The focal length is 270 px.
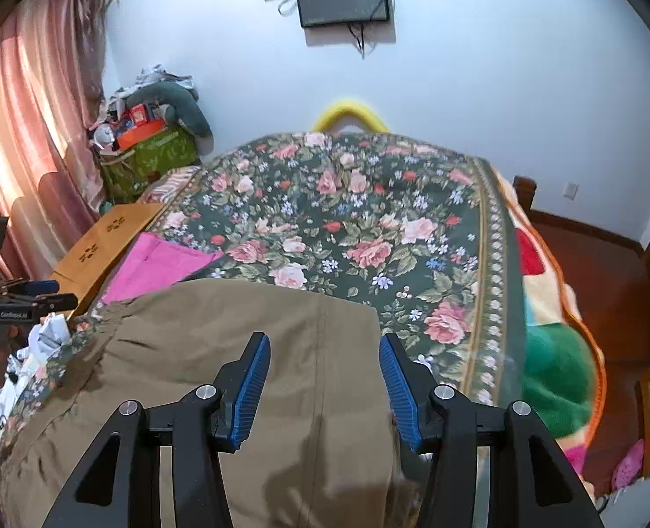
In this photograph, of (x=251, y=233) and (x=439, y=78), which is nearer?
(x=251, y=233)

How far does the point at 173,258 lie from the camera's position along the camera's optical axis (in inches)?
18.42

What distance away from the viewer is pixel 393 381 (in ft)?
0.299

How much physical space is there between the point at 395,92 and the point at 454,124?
31.9 cm

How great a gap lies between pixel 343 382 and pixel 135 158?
1.571 metres

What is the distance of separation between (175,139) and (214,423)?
1.729m

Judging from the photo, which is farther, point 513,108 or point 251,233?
point 513,108

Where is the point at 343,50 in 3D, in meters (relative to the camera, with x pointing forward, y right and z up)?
(0.974, 0.087, 0.999)

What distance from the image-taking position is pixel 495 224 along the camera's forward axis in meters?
0.332

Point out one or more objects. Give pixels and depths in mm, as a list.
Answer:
- colourful blanket (550, 335): 201 mm

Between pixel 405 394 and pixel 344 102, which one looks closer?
pixel 405 394

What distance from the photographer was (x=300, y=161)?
1.889ft

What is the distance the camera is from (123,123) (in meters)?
1.183

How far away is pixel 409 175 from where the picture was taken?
0.438m

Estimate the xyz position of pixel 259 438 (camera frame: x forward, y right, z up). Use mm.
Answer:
(179, -52, -138)

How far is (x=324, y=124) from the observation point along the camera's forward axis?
1.260 meters

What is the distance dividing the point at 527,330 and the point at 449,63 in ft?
3.997

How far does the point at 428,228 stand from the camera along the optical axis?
0.373 metres
